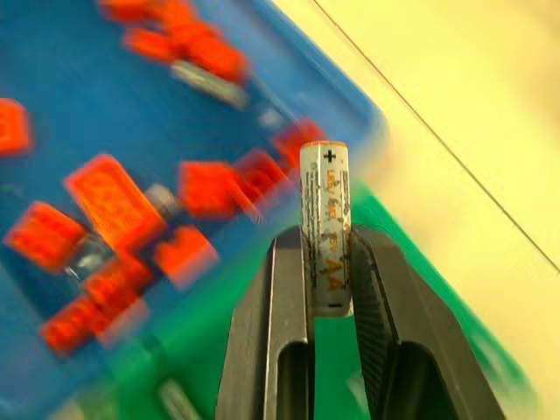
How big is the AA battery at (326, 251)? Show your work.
Physical span ≈ 4.8 cm
Edge pixels: (323, 141), (329, 315)
Apparent span = √((329 − 323)² + (315 − 141)²) = 174 px
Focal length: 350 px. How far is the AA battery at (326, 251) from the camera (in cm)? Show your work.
Depth = focal length × physical span ÷ apparent span = 350 × 4.8 ÷ 174 = 9.7 cm
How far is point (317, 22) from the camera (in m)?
0.253
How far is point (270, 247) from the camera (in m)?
0.082
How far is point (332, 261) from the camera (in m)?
0.091
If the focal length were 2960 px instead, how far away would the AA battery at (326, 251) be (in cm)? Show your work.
Depth = focal length × physical span ÷ apparent span = 2960 × 4.8 ÷ 174 = 81.7 cm
